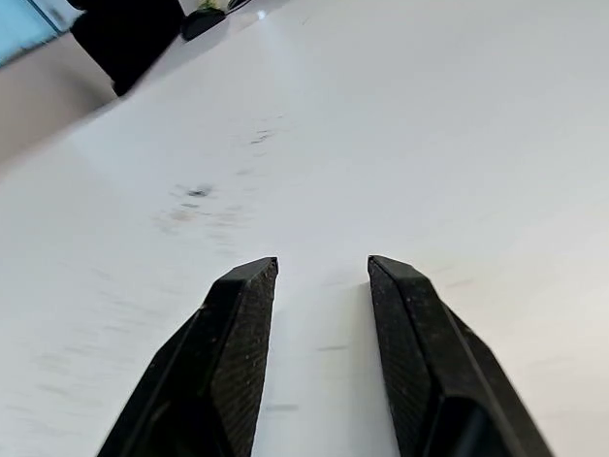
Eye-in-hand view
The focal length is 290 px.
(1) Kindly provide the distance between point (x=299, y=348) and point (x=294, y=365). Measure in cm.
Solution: 0.5 cm
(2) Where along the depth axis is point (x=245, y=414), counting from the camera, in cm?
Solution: 6.5 cm
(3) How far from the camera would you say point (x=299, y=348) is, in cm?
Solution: 9.6 cm
